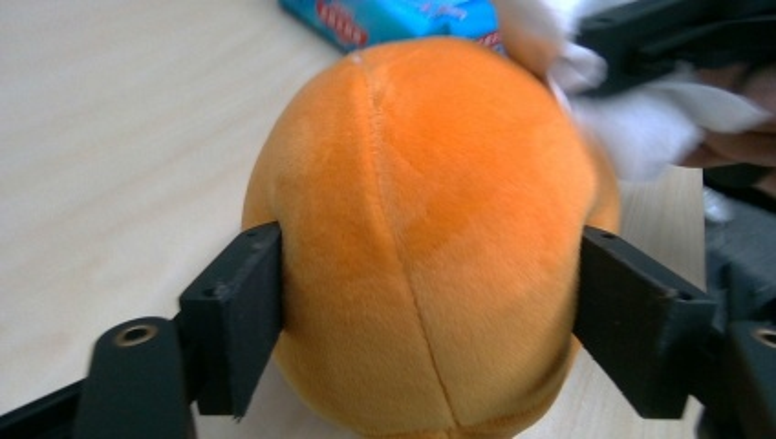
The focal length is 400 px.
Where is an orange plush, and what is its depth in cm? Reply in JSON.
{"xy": [432, 183], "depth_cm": 7.6}
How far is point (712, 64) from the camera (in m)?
0.114
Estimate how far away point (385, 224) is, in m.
0.075
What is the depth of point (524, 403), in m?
0.082
